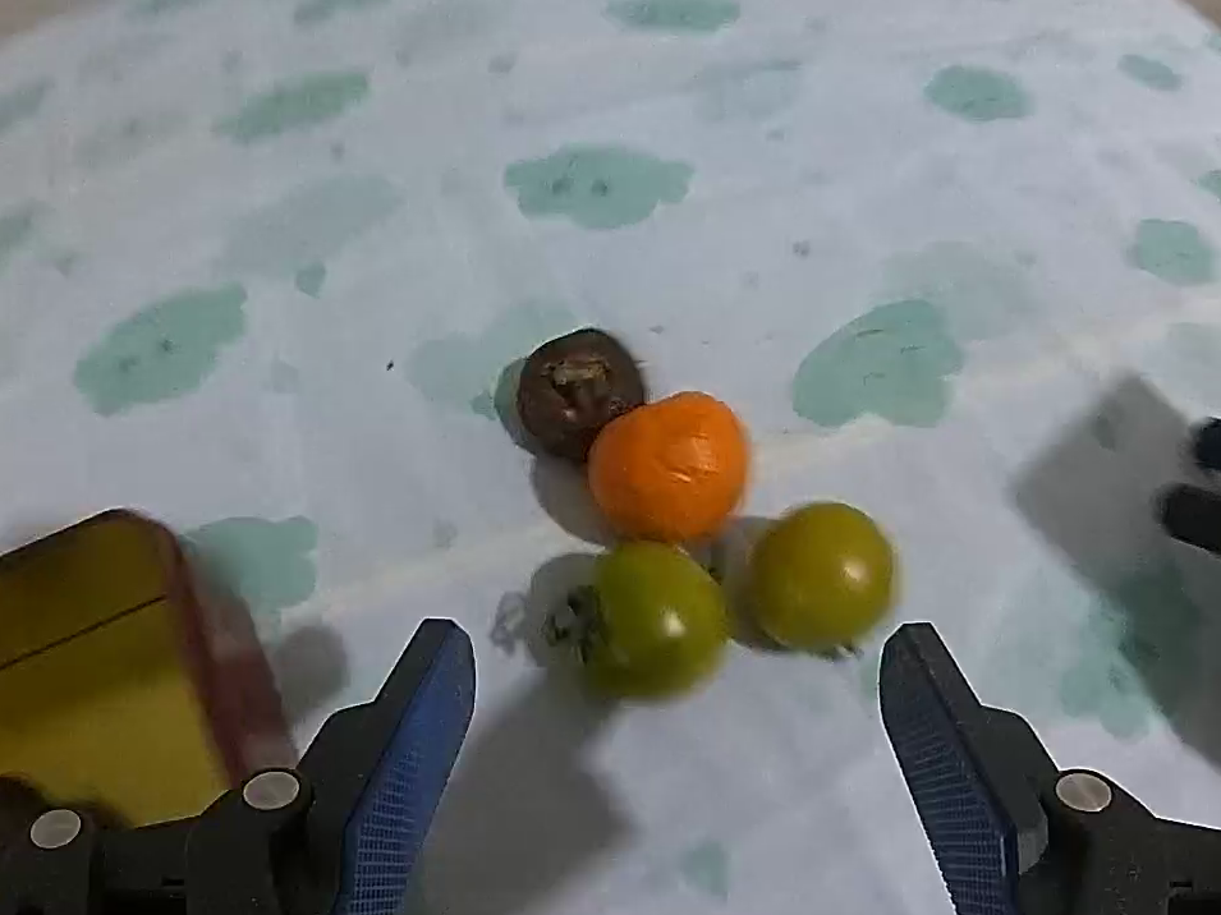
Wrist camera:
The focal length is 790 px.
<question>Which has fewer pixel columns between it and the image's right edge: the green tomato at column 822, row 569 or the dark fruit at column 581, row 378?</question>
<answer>the green tomato</answer>
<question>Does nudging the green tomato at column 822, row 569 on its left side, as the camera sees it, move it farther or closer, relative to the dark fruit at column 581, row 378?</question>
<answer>farther</answer>
